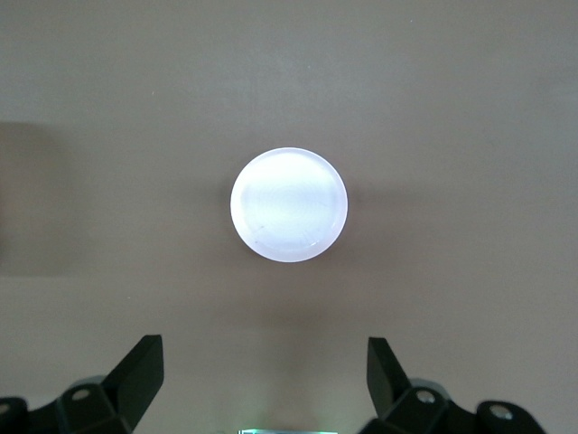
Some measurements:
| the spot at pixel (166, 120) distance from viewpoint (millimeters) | 540 |
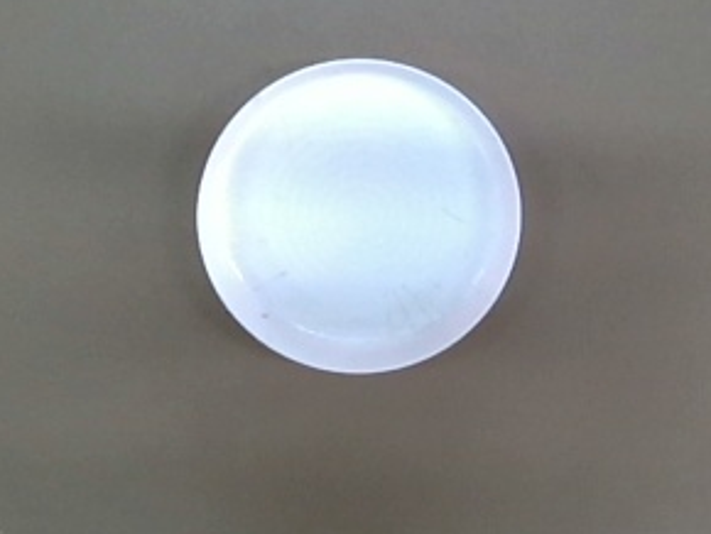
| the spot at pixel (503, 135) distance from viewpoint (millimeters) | 547 |
